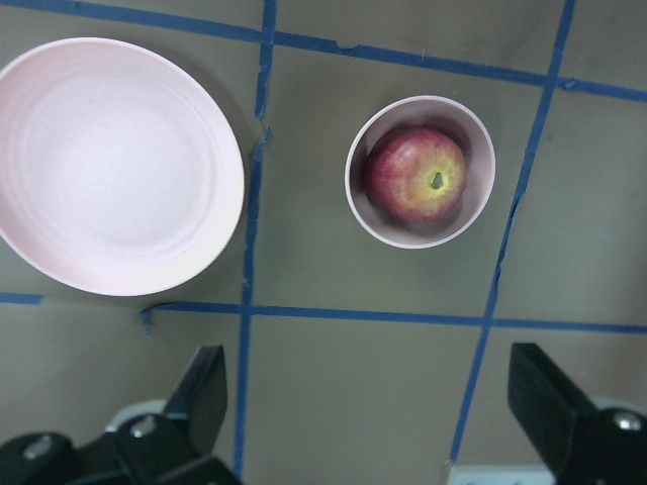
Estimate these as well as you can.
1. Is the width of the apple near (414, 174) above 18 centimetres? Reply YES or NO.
NO
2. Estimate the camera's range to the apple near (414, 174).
Approximately 35.1 centimetres.
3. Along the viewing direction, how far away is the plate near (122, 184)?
That's 38.7 centimetres.
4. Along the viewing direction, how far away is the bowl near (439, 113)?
Its depth is about 37.3 centimetres.
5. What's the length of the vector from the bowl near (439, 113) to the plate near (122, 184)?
26.2 centimetres
